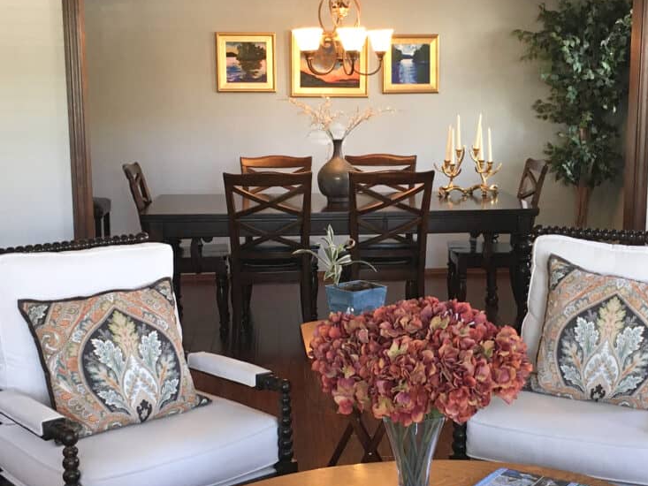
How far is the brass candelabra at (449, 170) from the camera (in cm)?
588.3
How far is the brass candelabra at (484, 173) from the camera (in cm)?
585.4
